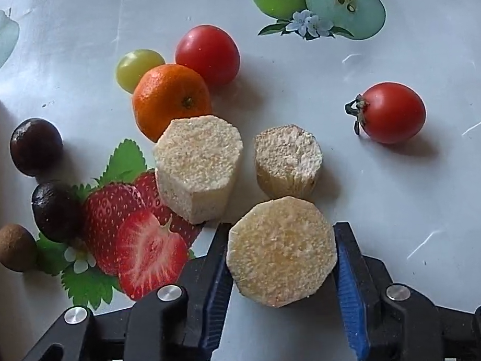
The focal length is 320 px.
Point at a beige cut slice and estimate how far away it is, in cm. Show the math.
Location: (282, 248)
Endpoints: (232, 275), (331, 226)
Size in pixels = √((331 − 232)² + (275 − 226)²) = 110 px
True size ≈ 3.6 cm
Distance = focal length × true size ÷ size in pixels = 320 × 3.6 ÷ 110 = 10.5 cm
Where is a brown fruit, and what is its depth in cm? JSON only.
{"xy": [15, 248], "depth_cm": 9.7}
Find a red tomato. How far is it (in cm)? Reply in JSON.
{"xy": [207, 50], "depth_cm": 14.1}
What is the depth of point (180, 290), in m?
0.08
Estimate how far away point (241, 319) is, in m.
0.12
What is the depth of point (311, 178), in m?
0.13
